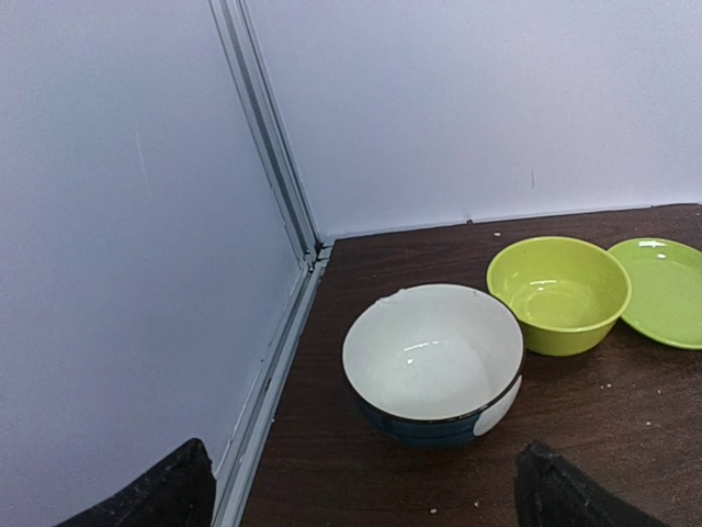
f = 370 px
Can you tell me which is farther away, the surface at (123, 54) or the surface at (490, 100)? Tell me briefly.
I'd go with the surface at (490, 100).

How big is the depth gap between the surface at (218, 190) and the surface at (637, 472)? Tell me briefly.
Around 18.1 centimetres deeper.

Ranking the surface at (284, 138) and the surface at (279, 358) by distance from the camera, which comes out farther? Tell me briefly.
My answer is the surface at (284, 138).

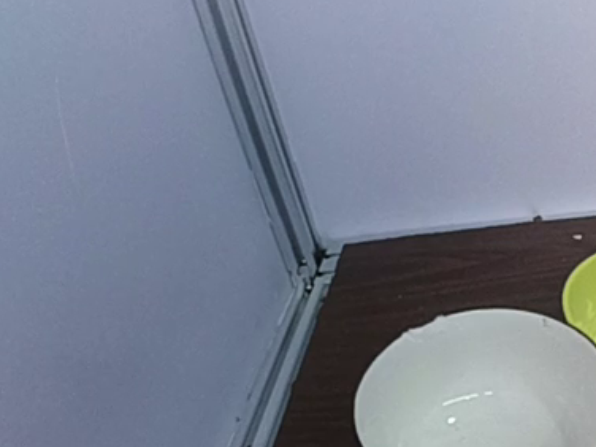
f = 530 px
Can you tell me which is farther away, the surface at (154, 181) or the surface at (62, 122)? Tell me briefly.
I'd go with the surface at (154, 181).

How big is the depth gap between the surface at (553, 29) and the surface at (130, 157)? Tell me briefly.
Around 5.6 centimetres deeper.

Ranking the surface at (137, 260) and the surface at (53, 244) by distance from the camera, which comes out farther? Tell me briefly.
My answer is the surface at (137, 260).

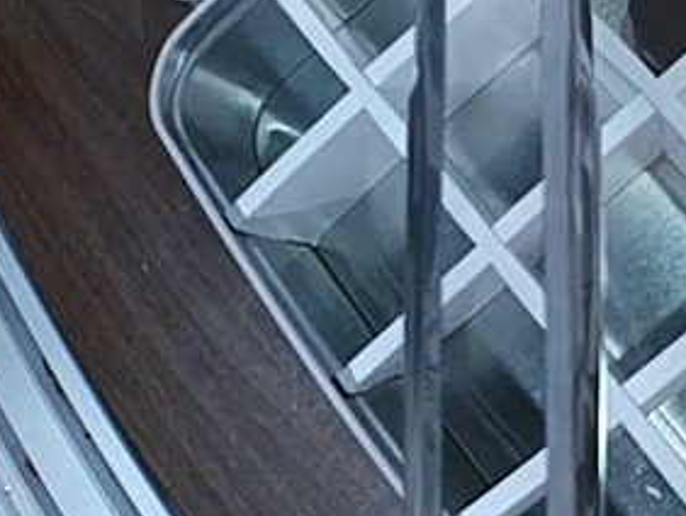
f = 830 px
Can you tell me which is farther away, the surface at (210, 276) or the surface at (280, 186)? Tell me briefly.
I'd go with the surface at (210, 276).

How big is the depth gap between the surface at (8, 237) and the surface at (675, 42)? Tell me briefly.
Around 12.0 centimetres deeper.

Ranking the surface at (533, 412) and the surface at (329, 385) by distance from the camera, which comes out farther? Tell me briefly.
My answer is the surface at (533, 412).

